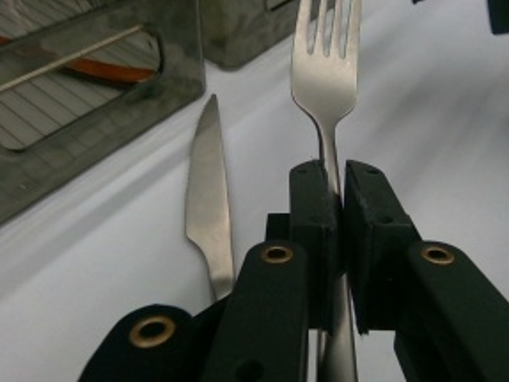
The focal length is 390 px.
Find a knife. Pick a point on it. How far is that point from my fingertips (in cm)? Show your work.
Where the fingertips would meet: at (332, 194), depth ≈ 11.4 cm
Knife: at (206, 201), depth ≈ 18.8 cm
Forward = object depth - fingertip depth = 18.8 - 11.4 = 7.4 cm
Right of the fingertips ≈ -5.5 cm
Down from the fingertips ≈ 0.8 cm
Straight-line distance = √(forward² + right² + down²) = √(7.4² + (-5.5)² + 0.8²) = 9.3 cm
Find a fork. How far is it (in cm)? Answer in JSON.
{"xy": [323, 64], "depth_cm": 13.0}
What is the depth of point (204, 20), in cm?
24.5
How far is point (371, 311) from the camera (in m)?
0.08
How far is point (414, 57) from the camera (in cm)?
30.0
